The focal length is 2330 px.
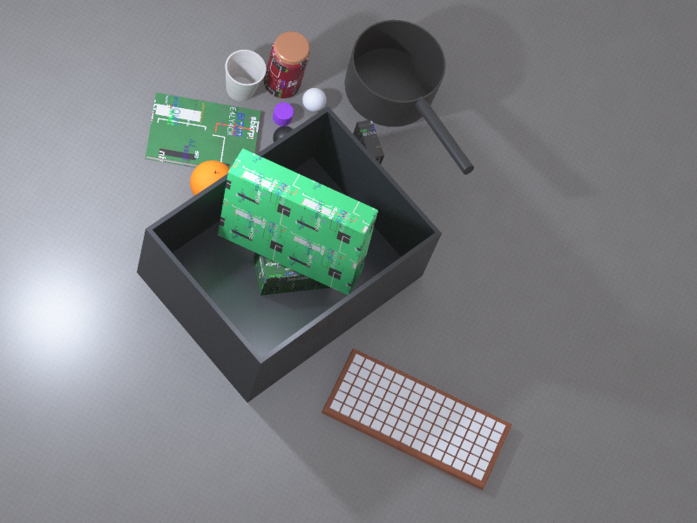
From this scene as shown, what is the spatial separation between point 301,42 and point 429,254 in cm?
44.4

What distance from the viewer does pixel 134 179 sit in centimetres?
406.1

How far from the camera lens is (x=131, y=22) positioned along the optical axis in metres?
4.20

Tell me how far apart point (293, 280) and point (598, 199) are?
611mm

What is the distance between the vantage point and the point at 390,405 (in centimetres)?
393.8

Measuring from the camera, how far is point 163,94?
4128 mm

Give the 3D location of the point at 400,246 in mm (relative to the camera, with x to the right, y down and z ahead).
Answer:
(90, -27, 4057)

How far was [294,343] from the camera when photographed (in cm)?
381.0

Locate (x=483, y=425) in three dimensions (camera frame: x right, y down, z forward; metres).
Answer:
(0.230, 0.279, 3.954)

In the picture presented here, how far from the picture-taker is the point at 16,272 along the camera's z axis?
3947 mm

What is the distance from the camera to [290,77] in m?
4.11

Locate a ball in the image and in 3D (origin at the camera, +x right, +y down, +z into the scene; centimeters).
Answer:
[314,99], at (-6.1, -28.8, 414.3)

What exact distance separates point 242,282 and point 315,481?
0.38 metres

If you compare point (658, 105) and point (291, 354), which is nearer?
point (291, 354)

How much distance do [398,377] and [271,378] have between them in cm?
22.4

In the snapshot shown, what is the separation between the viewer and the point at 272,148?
3.94 meters

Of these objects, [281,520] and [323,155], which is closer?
[281,520]

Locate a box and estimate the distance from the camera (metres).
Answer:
(296,221), 3.835 metres
